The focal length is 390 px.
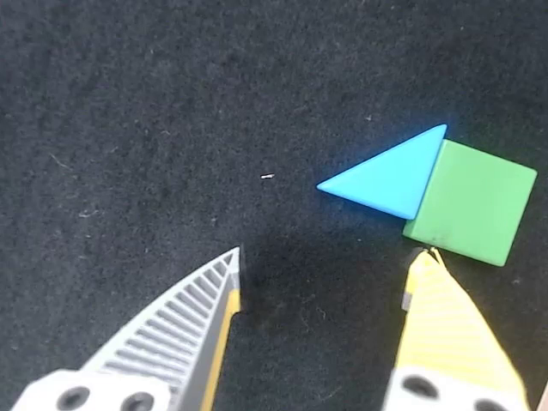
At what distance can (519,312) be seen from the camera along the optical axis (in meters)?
0.146

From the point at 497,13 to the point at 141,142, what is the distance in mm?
130

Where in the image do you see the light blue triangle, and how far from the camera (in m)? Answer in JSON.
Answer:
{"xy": [390, 176], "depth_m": 0.129}

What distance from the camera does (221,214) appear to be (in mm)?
134

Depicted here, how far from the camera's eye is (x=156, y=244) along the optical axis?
0.133m

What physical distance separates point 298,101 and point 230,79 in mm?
24

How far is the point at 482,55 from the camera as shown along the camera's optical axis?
137 millimetres

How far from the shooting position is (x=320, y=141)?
13.5 cm

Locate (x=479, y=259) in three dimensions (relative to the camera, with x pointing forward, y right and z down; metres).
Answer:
(0.135, 0.069, 0.018)

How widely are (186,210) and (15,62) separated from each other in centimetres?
7.3

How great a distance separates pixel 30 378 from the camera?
0.438 ft

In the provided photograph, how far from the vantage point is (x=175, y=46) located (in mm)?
128

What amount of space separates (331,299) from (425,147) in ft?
0.199

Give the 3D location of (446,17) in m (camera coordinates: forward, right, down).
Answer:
(0.135, 0.059, -0.064)

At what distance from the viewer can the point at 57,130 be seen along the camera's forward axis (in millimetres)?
127
